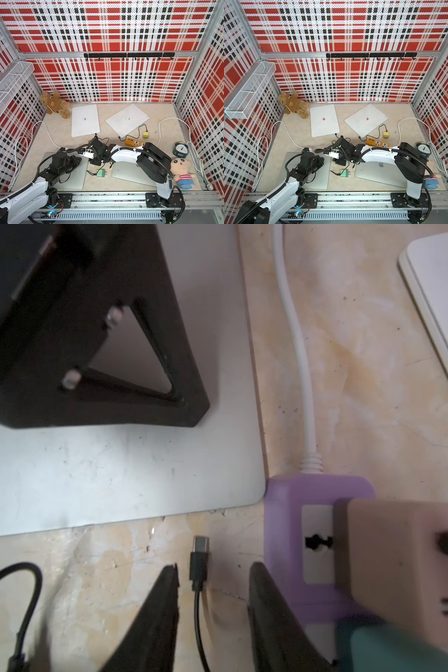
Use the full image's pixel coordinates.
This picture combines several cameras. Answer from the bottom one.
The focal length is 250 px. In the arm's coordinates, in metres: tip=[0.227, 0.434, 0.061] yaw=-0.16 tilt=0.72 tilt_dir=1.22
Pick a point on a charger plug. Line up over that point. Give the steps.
Charger plug: at (199, 547)
Where the gripper would land: (199, 565)
Error right in the image ≈ 0.000 m
Error up in the image ≈ 0.007 m
Image right, in the arm's axes = (cos(yaw), sin(yaw)) = (cos(-0.16), sin(-0.16)) = (0.987, -0.159)
Image up, in the arm's axes = (-sin(yaw), cos(yaw)) = (0.159, 0.987)
Move = error right × image right + error up × image up = 0.000 × (0.987, -0.159) + 0.007 × (0.159, 0.987) = (0.001, 0.007) m
New position = tip + move = (0.227, 0.434) + (0.001, 0.007) = (0.228, 0.441) m
Distance to move = √(0.001² + 0.007²) = 0.007 m
Lined up before the move (within 0.02 m)? 0.007 < 0.02, so yes
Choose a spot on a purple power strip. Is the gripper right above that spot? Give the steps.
Purple power strip: at (280, 518)
Where the gripper would land: (199, 565)
Error right in the image ≈ 0.038 m
Error up in the image ≈ 0.022 m
Image right, in the arm's axes = (cos(yaw), sin(yaw)) = (cos(-0.16), sin(-0.16)) = (0.987, -0.159)
Image up, in the arm's axes = (-sin(yaw), cos(yaw)) = (0.159, 0.987)
Move = error right × image right + error up × image up = 0.038 × (0.987, -0.159) + 0.022 × (0.159, 0.987) = (0.041, 0.016) m
New position = tip + move = (0.227, 0.434) + (0.041, 0.016) = (0.268, 0.450) m
Distance to move = √(0.041² + 0.016²) = 0.044 m
Lined up (within 0.02 m)? 0.044 ≥ 0.02, so no
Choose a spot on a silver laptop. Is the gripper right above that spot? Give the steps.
Silver laptop: at (44, 475)
Where the gripper would land: (199, 565)
Error right in the image ≈ -0.081 m
Error up in the image ≈ 0.042 m
Image right, in the arm's axes = (cos(yaw), sin(yaw)) = (cos(-0.16), sin(-0.16)) = (0.987, -0.159)
Image up, in the arm's axes = (-sin(yaw), cos(yaw)) = (0.159, 0.987)
Move = error right × image right + error up × image up = -0.081 × (0.987, -0.159) + 0.042 × (0.159, 0.987) = (-0.073, 0.054) m
New position = tip + move = (0.227, 0.434) + (-0.073, 0.054) = (0.154, 0.488) m
Distance to move = √((-0.073)² + 0.054²) = 0.091 m
Lined up (within 0.02 m)? 0.091 ≥ 0.02, so no
